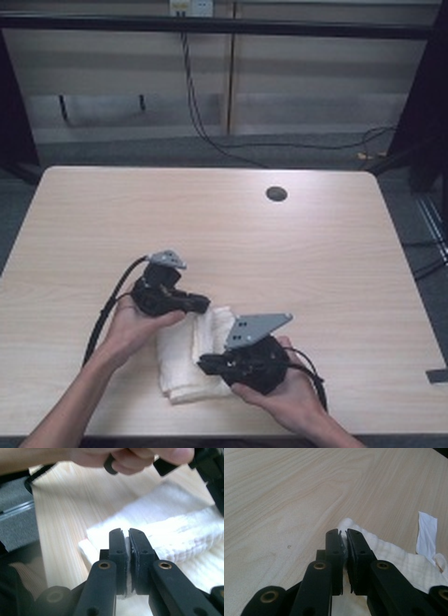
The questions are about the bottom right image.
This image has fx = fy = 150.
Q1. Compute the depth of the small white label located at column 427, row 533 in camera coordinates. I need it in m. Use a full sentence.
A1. Along the camera's viewing axis, the small white label located at column 427, row 533 is 0.213 metres out.

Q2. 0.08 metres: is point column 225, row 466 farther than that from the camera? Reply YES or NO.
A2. YES

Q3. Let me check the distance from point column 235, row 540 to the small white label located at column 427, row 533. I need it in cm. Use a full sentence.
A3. Between point column 235, row 540 and the small white label located at column 427, row 533, the distance is 22.8 centimetres.

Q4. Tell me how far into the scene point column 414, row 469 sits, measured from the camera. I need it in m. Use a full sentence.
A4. The camera sees point column 414, row 469 at a depth of 0.293 metres.

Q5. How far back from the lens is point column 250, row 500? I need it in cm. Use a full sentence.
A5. The depth of point column 250, row 500 is 14.6 centimetres.

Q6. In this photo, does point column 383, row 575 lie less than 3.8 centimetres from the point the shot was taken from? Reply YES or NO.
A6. NO

